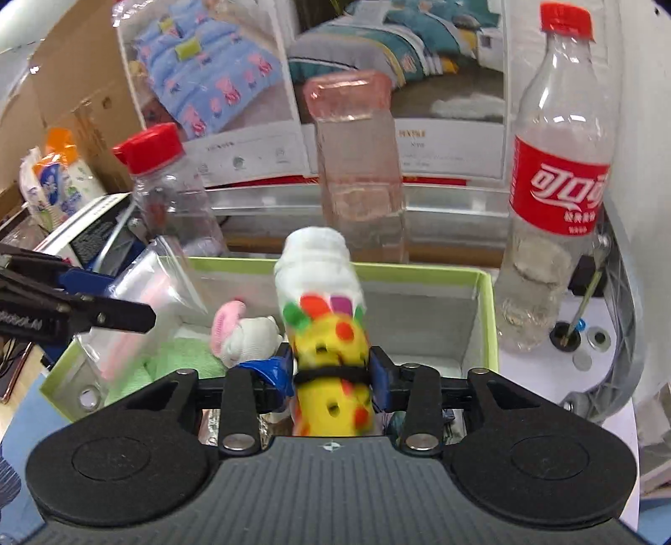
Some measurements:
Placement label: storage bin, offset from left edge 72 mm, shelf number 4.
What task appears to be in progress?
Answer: Picking up or placing a soft item
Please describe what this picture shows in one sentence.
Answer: A black gripper holds a colourful yellow and white item above a green-rimmed box, with plastic bottles and pictures of bedding behind it.
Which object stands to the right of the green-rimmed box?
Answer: A clear bottle with a red cap and a red label stands to the right of the box.
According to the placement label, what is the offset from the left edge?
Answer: 72 mm
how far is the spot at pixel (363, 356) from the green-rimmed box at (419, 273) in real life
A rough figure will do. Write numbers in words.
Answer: seven centimetres
